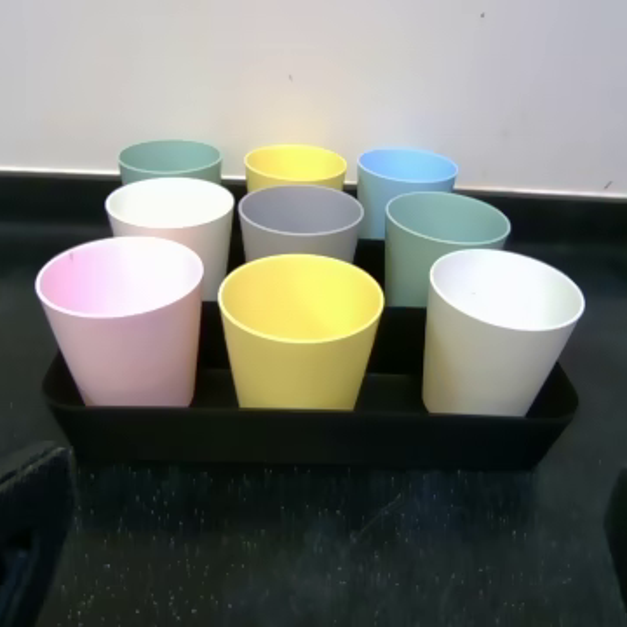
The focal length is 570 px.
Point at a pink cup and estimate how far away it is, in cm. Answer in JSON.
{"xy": [122, 324], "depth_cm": 23.6}
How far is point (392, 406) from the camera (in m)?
0.324
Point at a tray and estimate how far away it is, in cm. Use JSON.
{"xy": [305, 432], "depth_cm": 26.3}
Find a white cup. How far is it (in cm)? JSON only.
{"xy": [498, 331], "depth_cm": 24.4}
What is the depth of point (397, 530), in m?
0.257
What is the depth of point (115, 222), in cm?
32.3
